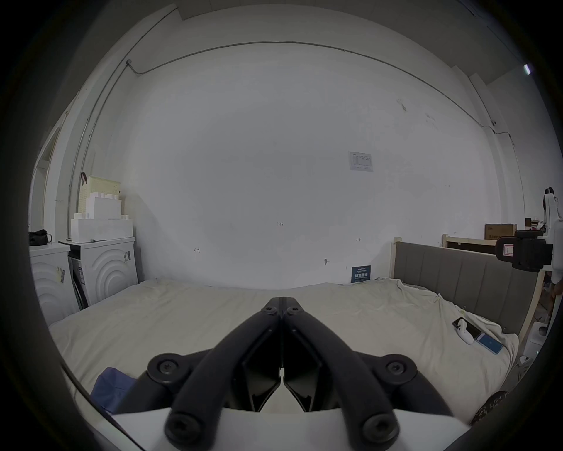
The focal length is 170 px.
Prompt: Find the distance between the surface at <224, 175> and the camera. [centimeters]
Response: 117.6 cm.

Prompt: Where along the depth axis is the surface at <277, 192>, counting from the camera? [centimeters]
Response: 119.2 cm.

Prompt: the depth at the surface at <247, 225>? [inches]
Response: 46.7 in.

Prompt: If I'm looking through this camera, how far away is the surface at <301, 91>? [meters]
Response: 1.183 m.

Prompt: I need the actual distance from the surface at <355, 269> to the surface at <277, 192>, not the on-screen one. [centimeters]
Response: 85.9 cm.

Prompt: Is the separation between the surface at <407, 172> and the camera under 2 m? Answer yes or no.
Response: Yes.

